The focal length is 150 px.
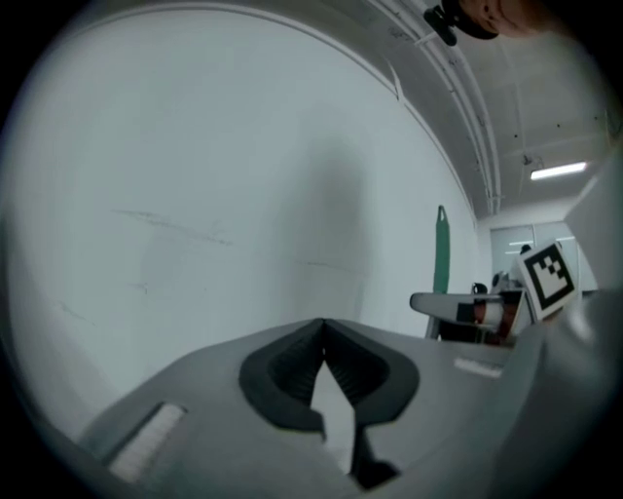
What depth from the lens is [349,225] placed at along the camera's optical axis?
0.949ft

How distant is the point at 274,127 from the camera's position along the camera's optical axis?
218 mm

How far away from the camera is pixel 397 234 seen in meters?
0.38

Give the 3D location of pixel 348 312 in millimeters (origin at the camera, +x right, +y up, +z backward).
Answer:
(60, -132, -278)

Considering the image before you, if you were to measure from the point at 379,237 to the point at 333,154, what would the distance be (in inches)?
8.43

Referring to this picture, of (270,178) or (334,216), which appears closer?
(270,178)

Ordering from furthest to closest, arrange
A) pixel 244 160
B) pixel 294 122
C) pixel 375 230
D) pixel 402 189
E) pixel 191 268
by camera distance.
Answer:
pixel 402 189, pixel 375 230, pixel 294 122, pixel 244 160, pixel 191 268

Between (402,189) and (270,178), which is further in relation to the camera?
(402,189)

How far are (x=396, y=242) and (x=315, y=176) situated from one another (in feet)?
0.90

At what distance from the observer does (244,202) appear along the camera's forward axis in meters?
0.19

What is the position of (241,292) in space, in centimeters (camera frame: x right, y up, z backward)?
(-10.6, -6.4, -18.5)

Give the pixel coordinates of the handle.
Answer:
(441,256)

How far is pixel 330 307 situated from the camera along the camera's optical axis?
0.26 meters

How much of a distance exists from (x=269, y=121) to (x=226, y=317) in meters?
0.33

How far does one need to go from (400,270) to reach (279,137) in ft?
1.41

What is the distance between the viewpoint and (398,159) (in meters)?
0.43

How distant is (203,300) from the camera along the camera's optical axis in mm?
159

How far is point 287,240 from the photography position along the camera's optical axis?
8.80 inches
